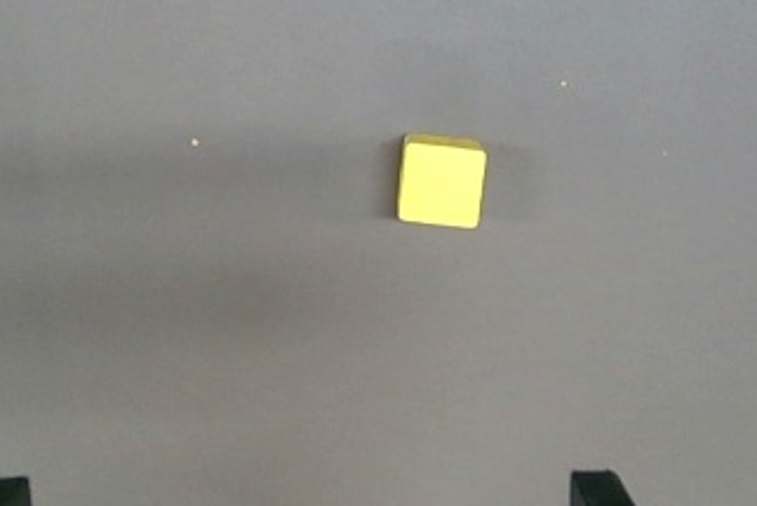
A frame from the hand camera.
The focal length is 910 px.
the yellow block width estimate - 5.1 cm.
